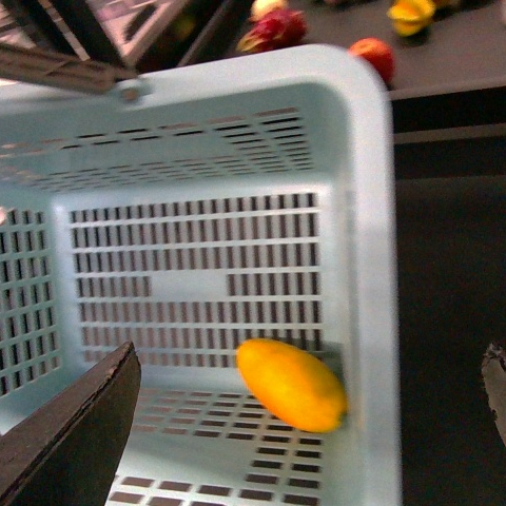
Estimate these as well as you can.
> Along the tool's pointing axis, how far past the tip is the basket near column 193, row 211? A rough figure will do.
30 cm.
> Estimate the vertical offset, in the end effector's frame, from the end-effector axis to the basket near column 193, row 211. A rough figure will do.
9 cm down.
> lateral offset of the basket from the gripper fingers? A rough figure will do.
8 cm to the left.
